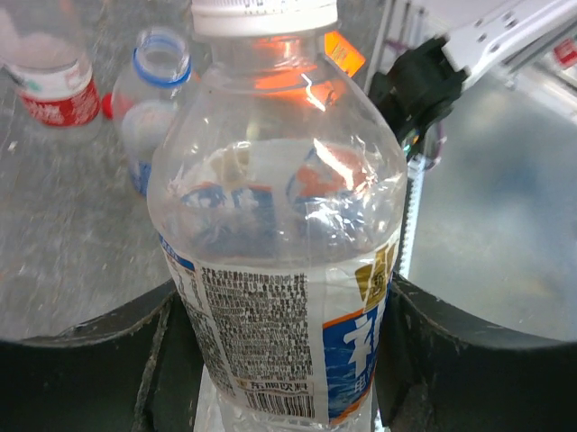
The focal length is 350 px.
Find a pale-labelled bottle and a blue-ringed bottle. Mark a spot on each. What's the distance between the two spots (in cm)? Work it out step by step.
Pale-labelled bottle: pixel (280, 271), depth ≈ 7.2 cm
Blue-ringed bottle: pixel (158, 100), depth ≈ 21.7 cm
Gap across the image ≈ 11.7 cm
Depth gap = 21.7 - 7.2 = 14.5 cm
Straight-line distance = sqrt(gap across the image^2 + depth gap^2) = sqrt(11.7^2 + 14.5^2) = 18.6 cm
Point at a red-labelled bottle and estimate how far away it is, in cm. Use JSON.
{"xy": [50, 76], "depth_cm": 27.2}
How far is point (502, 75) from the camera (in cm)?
70.2
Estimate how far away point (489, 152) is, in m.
0.614
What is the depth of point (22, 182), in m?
0.350
